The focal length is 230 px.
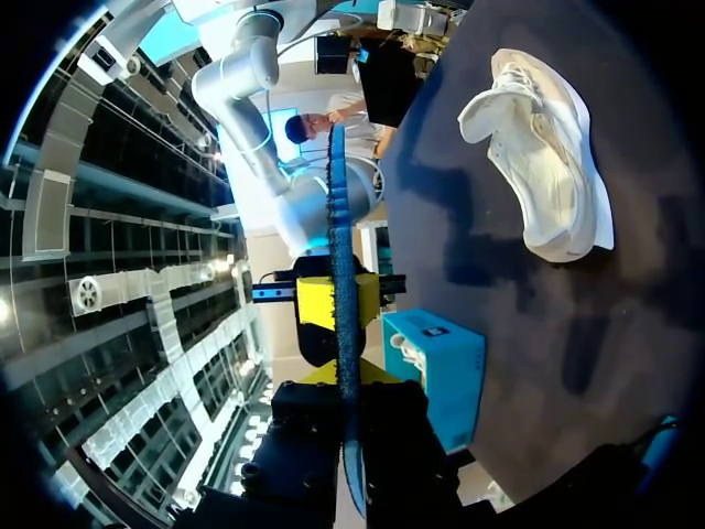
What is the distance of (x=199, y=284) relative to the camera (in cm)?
538.5

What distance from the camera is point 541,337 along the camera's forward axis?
250mm

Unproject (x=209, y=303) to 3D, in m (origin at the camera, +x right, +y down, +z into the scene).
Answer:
(-4.037, 0.974, 5.775)

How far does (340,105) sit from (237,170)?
3.297ft

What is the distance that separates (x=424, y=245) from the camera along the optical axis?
26.77 inches

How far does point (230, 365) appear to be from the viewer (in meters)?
6.09

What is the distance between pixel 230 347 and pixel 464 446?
7424 millimetres

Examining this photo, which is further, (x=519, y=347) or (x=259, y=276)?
(x=259, y=276)

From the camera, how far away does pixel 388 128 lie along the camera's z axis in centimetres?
125.9

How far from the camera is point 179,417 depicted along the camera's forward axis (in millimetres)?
3505

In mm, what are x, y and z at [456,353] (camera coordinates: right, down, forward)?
(203, 160, 394)

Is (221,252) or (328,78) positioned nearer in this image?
(328,78)

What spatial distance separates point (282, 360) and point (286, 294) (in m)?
2.81

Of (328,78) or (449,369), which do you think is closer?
(449,369)

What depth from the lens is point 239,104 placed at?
370 mm

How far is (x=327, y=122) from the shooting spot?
1.21 m

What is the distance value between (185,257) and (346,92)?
548.3 centimetres
